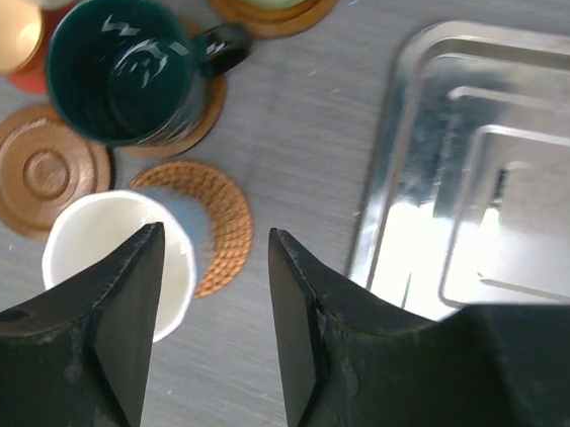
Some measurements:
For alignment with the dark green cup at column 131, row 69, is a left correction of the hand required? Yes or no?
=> yes
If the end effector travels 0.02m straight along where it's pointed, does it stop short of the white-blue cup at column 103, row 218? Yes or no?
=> yes
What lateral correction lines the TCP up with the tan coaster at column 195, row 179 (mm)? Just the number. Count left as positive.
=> 17
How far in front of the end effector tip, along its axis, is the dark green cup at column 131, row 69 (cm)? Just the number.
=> 18.9
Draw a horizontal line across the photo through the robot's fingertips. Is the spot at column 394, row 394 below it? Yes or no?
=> yes
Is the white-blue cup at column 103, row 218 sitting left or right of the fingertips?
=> left
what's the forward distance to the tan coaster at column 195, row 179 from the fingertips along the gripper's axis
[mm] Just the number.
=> 134
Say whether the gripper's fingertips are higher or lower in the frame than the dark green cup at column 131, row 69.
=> lower
